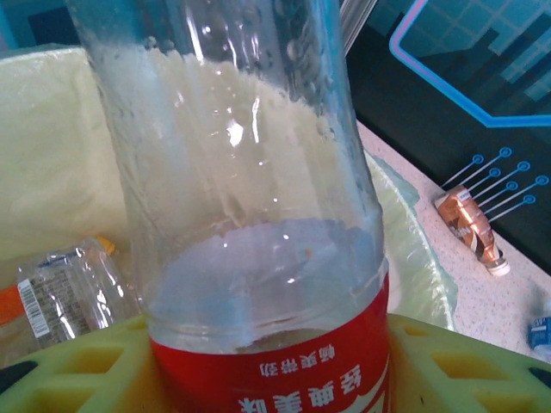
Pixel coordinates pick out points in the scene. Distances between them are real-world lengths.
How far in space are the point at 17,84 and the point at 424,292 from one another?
0.223 meters

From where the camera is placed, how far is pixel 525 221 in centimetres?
60.4

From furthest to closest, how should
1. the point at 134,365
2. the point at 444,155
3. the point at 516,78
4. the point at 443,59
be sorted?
the point at 444,155
the point at 443,59
the point at 516,78
the point at 134,365

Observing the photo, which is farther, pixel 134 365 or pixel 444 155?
pixel 444 155

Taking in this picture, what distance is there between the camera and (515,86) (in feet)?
1.606

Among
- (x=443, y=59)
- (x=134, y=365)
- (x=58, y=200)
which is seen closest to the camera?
(x=134, y=365)

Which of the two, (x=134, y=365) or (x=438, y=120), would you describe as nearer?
(x=134, y=365)

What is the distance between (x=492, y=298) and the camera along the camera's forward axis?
0.557 meters

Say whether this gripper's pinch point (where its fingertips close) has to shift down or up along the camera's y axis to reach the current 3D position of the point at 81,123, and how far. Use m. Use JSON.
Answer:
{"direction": "up", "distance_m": 0.083}

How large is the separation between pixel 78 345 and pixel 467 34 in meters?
0.596

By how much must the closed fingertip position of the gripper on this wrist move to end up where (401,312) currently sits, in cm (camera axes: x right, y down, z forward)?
(6.8, 2.4, 8.9)

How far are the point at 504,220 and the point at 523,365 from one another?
68.3cm

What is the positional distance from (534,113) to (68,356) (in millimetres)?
631

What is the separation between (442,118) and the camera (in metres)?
0.581

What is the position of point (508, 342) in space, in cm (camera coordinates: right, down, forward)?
(36.9, 21.6, 52.5)

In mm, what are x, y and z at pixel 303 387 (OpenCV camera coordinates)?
(5, 32, 59)

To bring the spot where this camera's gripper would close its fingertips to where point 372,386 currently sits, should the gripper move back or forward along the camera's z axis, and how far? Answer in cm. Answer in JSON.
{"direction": "back", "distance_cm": 2.5}

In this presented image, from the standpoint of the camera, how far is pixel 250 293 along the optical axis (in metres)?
0.060

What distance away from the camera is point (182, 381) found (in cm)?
6.3

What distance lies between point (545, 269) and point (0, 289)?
32.33 inches

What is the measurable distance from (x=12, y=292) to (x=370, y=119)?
2.035 feet

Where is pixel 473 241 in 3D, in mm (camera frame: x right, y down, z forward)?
(336, 60, 565)

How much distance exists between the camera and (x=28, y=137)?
0.178 m

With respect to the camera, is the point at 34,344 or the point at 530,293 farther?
the point at 530,293

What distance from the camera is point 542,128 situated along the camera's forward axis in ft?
1.647

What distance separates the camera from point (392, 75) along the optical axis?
586mm

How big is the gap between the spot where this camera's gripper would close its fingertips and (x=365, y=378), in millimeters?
32
